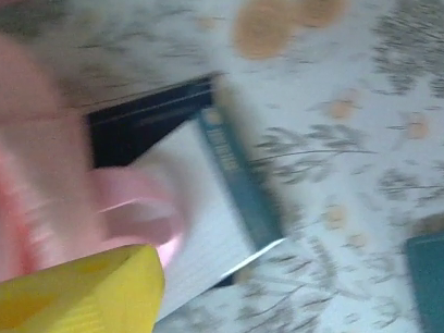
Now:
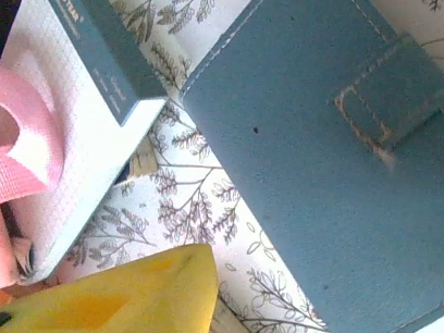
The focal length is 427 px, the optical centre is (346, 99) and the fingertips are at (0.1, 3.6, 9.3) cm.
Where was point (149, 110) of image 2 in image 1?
[273, 244]
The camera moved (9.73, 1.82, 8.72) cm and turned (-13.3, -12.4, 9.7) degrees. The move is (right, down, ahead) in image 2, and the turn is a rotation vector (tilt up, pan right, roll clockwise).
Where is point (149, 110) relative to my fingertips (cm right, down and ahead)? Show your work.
Match in image 1: (273, 244)
Lens distortion: small
Corrected for the turn = (273, 244) rotated by (13.3, 12.4, -9.7) degrees = (383, 141)
Disparity in x = 383 - 149 = 234 px
Pixels from centre = 383 - 346 = 37 px
Depth = (focal length × move right - pixels from centre × move ahead) / disparity = (427 × 9.73 - 37 × 8.72) / 234 = (4154.71 - 322.64) / 234 = 3832.07 / 234 = 16.4 cm
Right of the camera = (x - centre x) × depth / focal length = (149 - 346) × 16.4 / 427 = -7.6 cm
Down from the camera = (y - centre y) × depth / focal length = (110 - 99) × 16.4 / 427 = 0.4 cm
From the fingertips = (right, down, depth) - fingertips = (-7.6, 0.4, 16.4) - (0.1, 3.6, 9.3) = (-7.7, -3.2, 7.1) cm
Is that point where the fingertips would close? no
